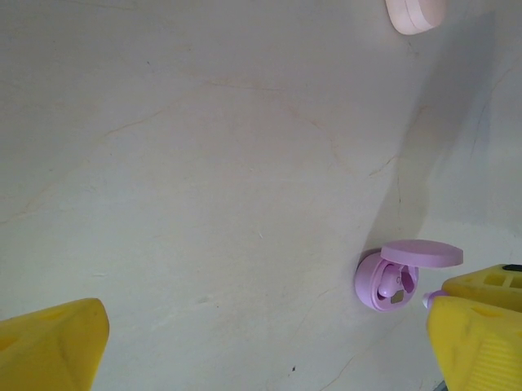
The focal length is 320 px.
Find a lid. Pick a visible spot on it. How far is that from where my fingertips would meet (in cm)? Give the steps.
Where the fingertips would meet: at (266, 314), depth ≈ 9.4 cm
Lid: at (418, 252), depth ≈ 19.4 cm
Ahead = object depth − fingertip depth = 19.4 − 9.4 = 10.0 cm
Right of the fingertips ≈ 9.4 cm
Down from the fingertips ≈ 0.0 cm
Total distance = √(ahead² + right² + down²) = √(10.0² + 9.4² + 0.0²) = 13.7 cm
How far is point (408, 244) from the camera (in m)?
0.212
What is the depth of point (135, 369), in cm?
14.0
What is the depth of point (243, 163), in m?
0.164
